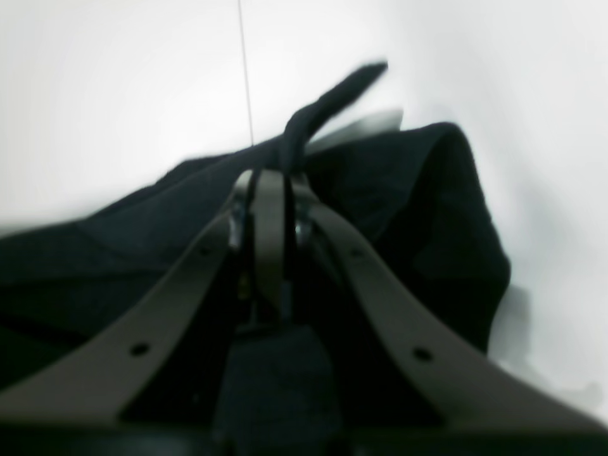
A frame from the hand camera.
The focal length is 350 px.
[request] What's the camera depth reading for point (503, 235)? Give it in centimeters.
[reply] 18.9
[request] Measure how far point (491, 188) and point (487, 261) are from each other. Give it in centimeters.
[reply] 4.1
[request] Distance of point (435, 37) from the lens? Give it in centimeters.
[reply] 19.6
[request] How far away does point (447, 87) sit from the point where this was shot? Give it in centimeters.
[reply] 19.6
[request] Could you estimate how far point (491, 188) is from the camera? Give it in centimeters.
[reply] 18.9
[request] Distance from camera to point (207, 63): does it exceed 17 centimetres?
[reply] yes
[request] Is point (201, 95) more in the foreground than point (487, 261)?
[reply] no
